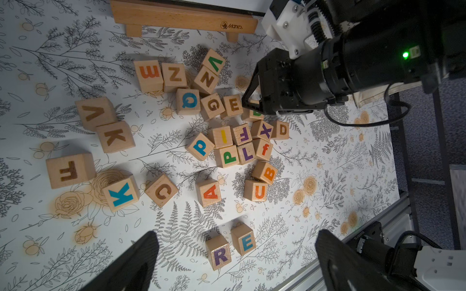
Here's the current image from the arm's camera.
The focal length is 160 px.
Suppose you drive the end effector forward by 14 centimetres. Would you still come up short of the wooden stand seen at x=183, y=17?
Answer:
Yes
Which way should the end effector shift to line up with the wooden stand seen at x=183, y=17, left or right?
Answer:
Left
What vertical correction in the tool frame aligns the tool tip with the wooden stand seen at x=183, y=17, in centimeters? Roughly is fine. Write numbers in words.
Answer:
Thirteen centimetres up
